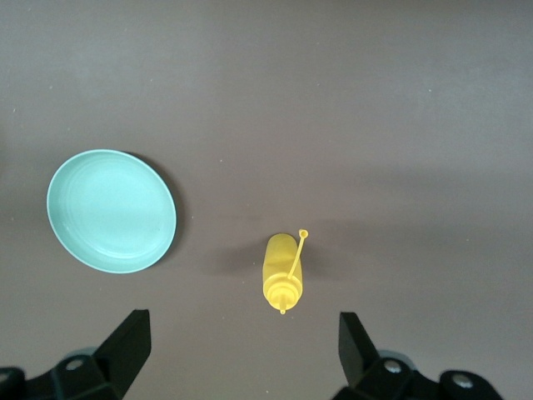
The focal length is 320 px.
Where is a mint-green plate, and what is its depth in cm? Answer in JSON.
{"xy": [112, 210], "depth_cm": 50.7}
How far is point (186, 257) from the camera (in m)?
0.534
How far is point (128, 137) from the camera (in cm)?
48.1
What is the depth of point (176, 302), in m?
0.558
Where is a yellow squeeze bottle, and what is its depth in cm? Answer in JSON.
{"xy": [281, 266], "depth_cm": 41.0}
